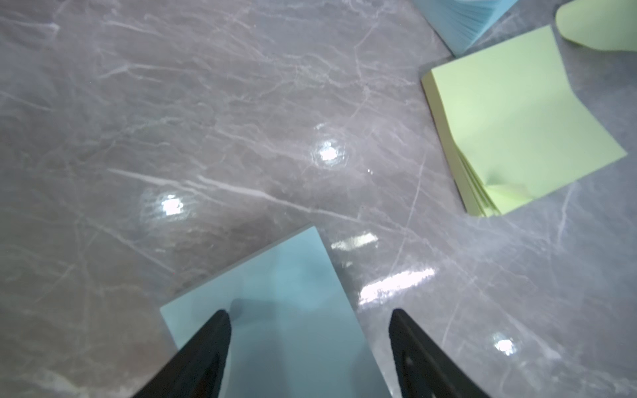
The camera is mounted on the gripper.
Question: Would the green page at 529,141 survive a crop that discards everything to the left of the gripper? Answer in JSON.
Answer: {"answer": "yes"}

Question: Suppose you tipped the photo onto its side so its top edge faced right. Which of the green page at 529,141 or the blue page at 284,282 would sit nearer the left edge? Answer in JSON.
Answer: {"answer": "the blue page"}

Question: If a robot sorting these two by position mixed up its rule and ordered them left-to-right instead of right-to-left, which comes first, the green page at 529,141 or the blue page at 284,282? Answer in JSON.
Answer: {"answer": "the blue page"}

